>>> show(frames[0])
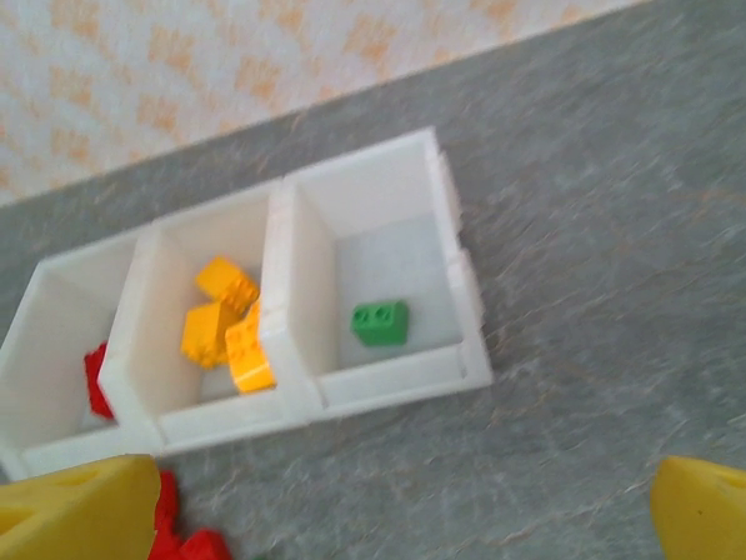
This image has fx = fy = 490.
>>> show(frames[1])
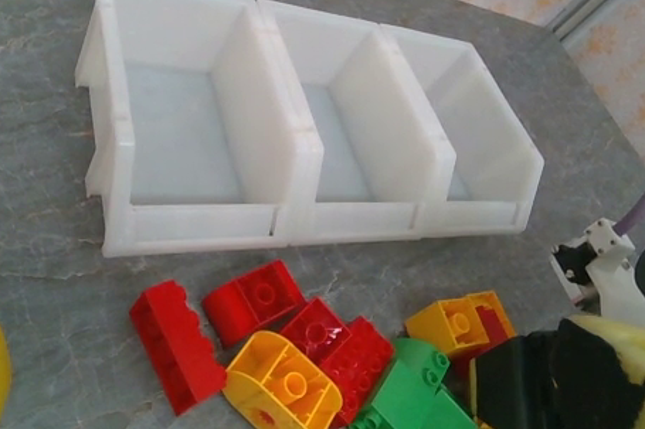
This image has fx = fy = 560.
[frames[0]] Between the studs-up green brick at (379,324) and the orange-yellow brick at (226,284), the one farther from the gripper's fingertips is the orange-yellow brick.
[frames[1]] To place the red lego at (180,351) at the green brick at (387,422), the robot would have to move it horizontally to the right in the image.
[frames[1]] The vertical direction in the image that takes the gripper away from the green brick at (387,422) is up.
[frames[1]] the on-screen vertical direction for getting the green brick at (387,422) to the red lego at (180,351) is up
